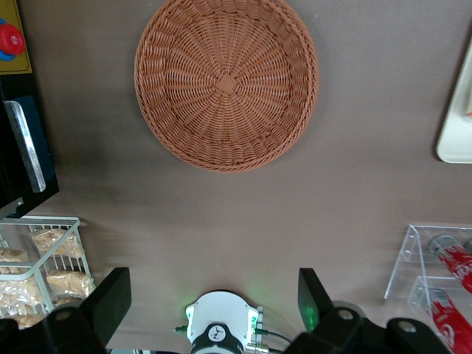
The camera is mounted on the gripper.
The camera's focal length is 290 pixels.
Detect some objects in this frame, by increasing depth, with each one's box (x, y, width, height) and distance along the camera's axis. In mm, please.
- black toaster oven: [0, 0, 58, 219], 471 mm
- red soda can: [428, 288, 44, 66], 483 mm
- round brown wicker basket: [134, 0, 185, 173], 496 mm
- plastic-wrapped bread: [0, 277, 43, 30], 512 mm
- white tray: [437, 38, 35, 126], 522 mm
- red soda can: [428, 235, 44, 59], 557 mm
- plastic-wrapped bread: [0, 248, 29, 26], 564 mm
- plastic-wrapped bread: [31, 229, 53, 29], 624 mm
- white wire basket: [0, 216, 92, 101], 668 mm
- plastic-wrapped bread: [46, 271, 49, 28], 673 mm
- plastic-wrapped bread: [55, 297, 25, 10], 702 mm

